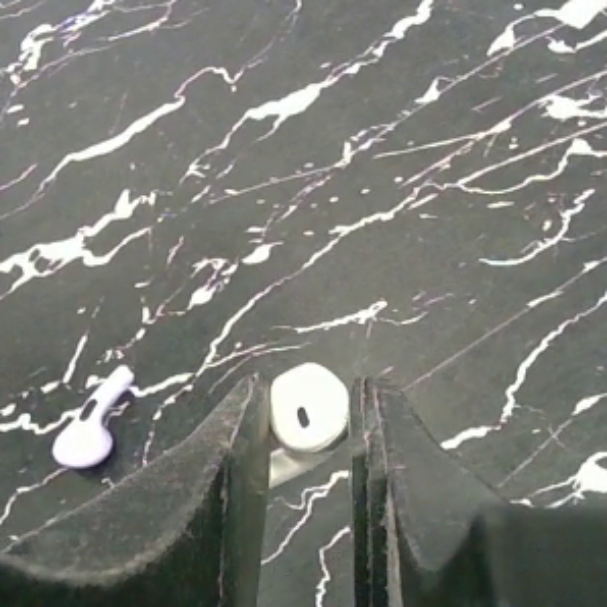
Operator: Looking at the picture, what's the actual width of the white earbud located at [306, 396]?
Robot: Just about 14 millimeters.
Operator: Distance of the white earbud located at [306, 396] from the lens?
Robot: Its depth is about 145 millimeters.
